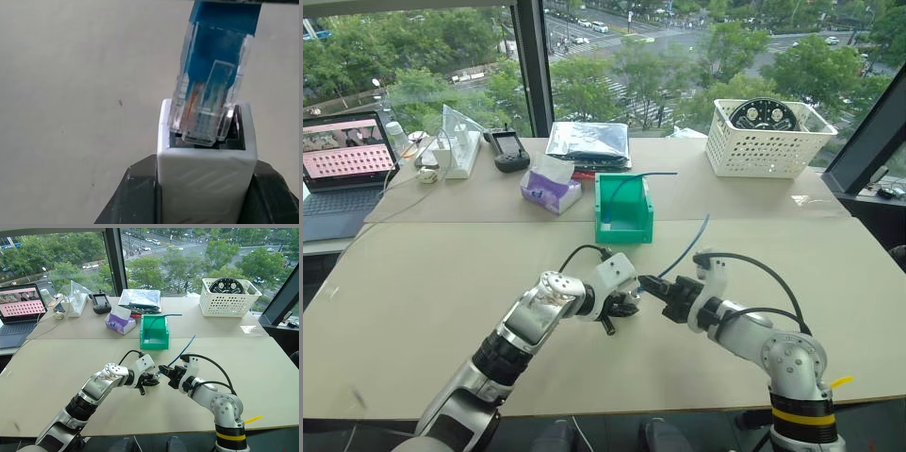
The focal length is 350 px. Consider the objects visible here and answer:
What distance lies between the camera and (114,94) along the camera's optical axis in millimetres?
131

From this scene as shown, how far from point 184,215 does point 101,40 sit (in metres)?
0.09

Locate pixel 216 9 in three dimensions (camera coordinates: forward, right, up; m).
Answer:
(0.069, 0.013, 0.020)

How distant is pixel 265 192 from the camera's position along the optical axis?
73 millimetres

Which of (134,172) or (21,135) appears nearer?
(134,172)

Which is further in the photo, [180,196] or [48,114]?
[48,114]

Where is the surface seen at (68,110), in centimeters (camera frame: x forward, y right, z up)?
(12.6, -2.9, 0.0)

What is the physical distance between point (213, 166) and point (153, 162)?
0.68 inches

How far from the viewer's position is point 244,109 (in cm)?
8.3

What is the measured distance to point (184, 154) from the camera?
7.4 cm

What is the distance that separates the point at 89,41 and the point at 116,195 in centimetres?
8.5

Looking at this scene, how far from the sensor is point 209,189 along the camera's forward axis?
3.07 inches

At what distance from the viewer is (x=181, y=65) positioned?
0.240ft

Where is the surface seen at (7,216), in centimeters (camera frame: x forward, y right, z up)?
(10.7, -4.4, -3.3)

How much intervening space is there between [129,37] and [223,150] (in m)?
0.09

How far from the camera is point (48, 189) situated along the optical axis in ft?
0.37

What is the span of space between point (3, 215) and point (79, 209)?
2.3cm

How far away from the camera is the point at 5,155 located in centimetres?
11.8

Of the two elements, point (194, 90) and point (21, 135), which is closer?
point (194, 90)

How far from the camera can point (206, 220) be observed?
8.4cm

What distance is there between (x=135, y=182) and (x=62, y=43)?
0.09 m
